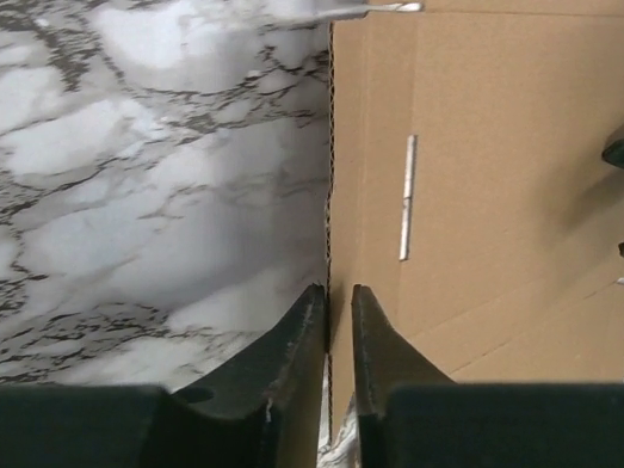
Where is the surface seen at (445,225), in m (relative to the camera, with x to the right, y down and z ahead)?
(0.054, -0.004, 0.205)

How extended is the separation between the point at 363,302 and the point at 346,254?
0.171 feet

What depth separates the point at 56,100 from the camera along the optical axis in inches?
4.70

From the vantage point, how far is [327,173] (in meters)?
0.17

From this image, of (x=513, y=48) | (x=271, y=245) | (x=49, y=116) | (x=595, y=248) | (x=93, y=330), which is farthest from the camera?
(x=595, y=248)

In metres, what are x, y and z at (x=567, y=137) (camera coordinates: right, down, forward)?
(0.121, -0.046, 0.234)

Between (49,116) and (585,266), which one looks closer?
(49,116)

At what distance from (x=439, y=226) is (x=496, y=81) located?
60 mm

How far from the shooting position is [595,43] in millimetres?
222

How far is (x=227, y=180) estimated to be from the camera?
148mm

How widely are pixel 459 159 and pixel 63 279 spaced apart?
0.14 metres

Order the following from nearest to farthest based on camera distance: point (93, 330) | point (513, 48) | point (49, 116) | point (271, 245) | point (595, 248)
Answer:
point (49, 116) → point (93, 330) → point (271, 245) → point (513, 48) → point (595, 248)

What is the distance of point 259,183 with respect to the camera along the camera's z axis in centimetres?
15.4

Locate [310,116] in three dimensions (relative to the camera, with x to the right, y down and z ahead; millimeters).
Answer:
(0, -35, 156)

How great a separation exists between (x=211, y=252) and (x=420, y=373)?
0.09 m

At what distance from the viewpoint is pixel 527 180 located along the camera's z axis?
22.8cm

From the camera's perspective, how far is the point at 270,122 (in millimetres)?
149

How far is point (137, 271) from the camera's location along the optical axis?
0.14m

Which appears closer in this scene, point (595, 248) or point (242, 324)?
point (242, 324)

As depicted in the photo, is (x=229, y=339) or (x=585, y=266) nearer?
(x=229, y=339)

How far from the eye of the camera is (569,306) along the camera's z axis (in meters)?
0.30

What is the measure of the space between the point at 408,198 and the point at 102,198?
105 millimetres
